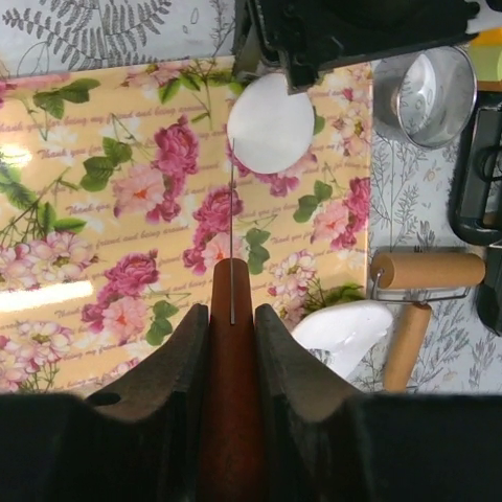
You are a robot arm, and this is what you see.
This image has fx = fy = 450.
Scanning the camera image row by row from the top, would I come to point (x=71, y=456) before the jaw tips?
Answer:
No.
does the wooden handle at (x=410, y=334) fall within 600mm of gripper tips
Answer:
yes
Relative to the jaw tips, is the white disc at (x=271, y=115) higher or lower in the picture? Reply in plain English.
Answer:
The white disc at (x=271, y=115) is higher in the picture.
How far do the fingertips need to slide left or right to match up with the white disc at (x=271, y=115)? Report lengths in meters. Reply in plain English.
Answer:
Relative to the jaws, the side-to-side position of the white disc at (x=271, y=115) is 0.025m right.
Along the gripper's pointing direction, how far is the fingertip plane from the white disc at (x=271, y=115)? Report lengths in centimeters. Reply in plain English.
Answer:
Moving straight along its axis, the tool tip reaches the level of the white disc at (x=271, y=115) after 17.8cm.
